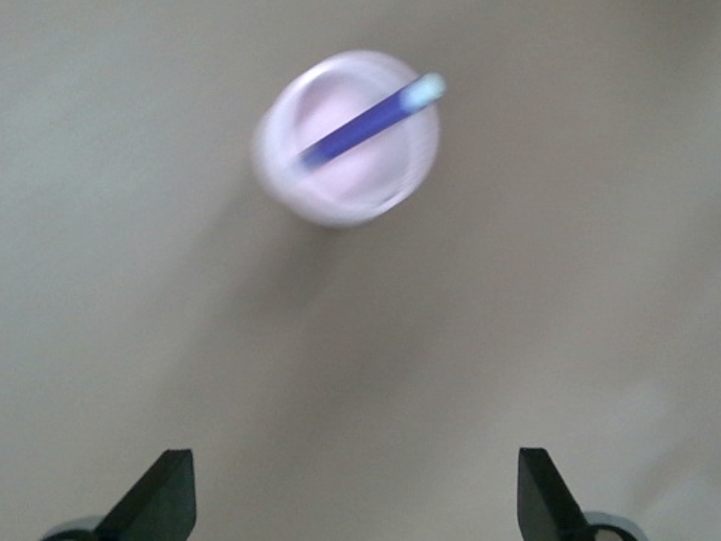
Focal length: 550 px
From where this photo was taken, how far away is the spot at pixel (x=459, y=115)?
427 millimeters

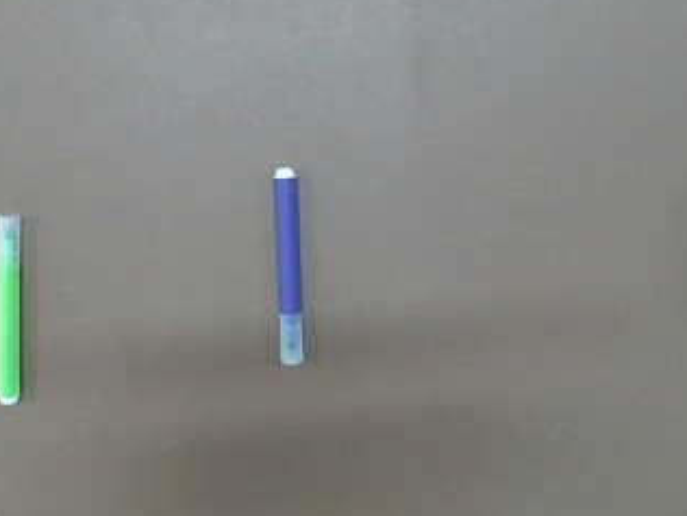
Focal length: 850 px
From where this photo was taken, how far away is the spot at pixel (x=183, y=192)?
560 millimeters

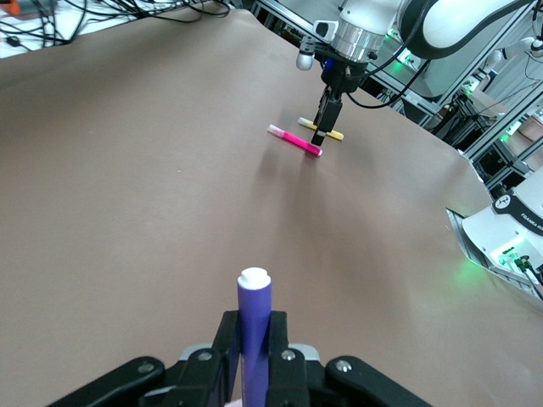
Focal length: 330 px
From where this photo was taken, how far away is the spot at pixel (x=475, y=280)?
677 millimeters

